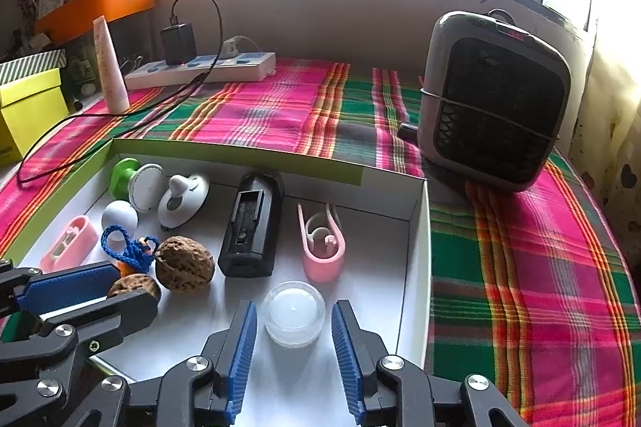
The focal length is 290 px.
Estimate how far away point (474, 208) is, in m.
0.184
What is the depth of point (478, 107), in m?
0.157
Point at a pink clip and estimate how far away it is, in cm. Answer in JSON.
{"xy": [323, 240], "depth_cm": 15.3}
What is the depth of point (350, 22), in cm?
40.2
